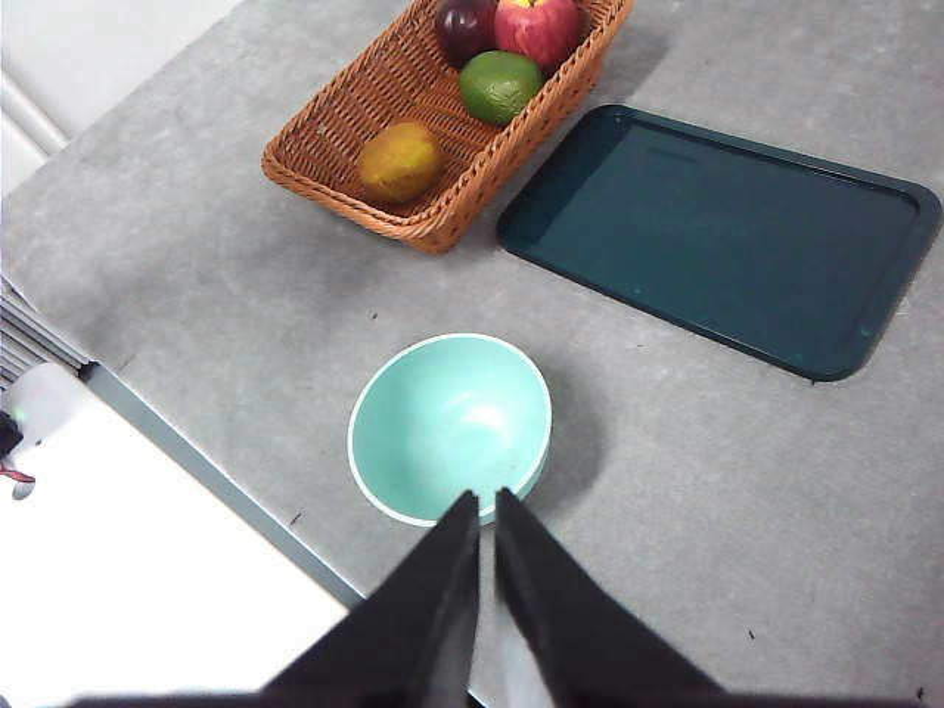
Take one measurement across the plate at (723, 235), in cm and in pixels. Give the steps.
True size ≈ 27.0 cm
Opposite edges: (552, 154), (901, 297)
Apparent size = √((901 − 552)² + (297 − 154)²) = 377 px
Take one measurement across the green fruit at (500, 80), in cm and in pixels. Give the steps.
True size ≈ 6.0 cm
Opposite edges: (469, 112), (525, 56)
Apparent size = √((525 − 469)² + (112 − 56)²) = 79 px
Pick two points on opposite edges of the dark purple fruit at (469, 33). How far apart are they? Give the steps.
True size ≈ 4.8 cm
Opposite edges: (438, 33), (493, 33)
Apparent size = 493 − 438 = 55 px
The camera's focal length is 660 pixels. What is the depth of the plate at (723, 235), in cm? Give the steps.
Depth = focal length × true size ÷ apparent size = 660 × 27.0 ÷ 377 = 47.3 cm
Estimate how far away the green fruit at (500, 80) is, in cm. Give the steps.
Depth = focal length × true size ÷ apparent size = 660 × 6.0 ÷ 79 = 50.1 cm
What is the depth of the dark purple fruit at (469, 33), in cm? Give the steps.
Depth = focal length × true size ÷ apparent size = 660 × 4.8 ÷ 55 = 57.6 cm
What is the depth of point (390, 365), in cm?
40.1
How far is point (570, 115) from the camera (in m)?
0.56
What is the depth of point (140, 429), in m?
0.50
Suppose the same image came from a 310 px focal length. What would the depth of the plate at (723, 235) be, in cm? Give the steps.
Depth = focal length × true size ÷ apparent size = 310 × 27.0 ÷ 377 = 22.2 cm
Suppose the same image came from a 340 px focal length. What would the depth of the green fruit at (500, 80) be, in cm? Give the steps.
Depth = focal length × true size ÷ apparent size = 340 × 6.0 ÷ 79 = 25.8 cm
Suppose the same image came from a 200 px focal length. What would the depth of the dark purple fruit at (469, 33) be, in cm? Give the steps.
Depth = focal length × true size ÷ apparent size = 200 × 4.8 ÷ 55 = 17.5 cm
